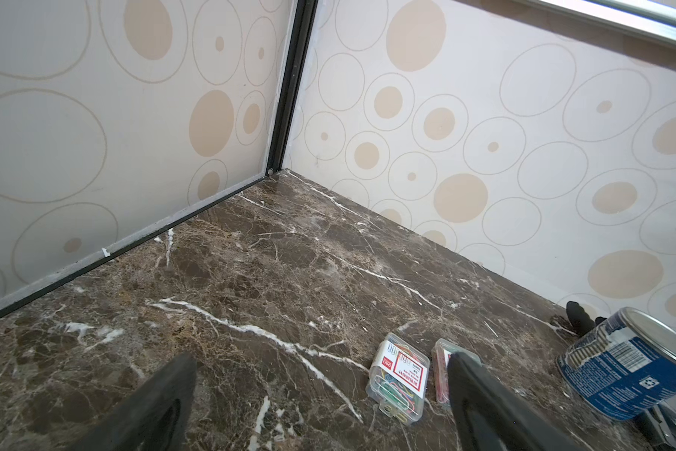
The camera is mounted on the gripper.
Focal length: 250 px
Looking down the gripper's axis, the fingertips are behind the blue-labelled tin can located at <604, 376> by 0.142 m.
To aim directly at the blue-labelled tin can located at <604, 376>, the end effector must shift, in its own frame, down.
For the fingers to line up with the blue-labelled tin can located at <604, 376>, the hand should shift 0.365 m to the right.
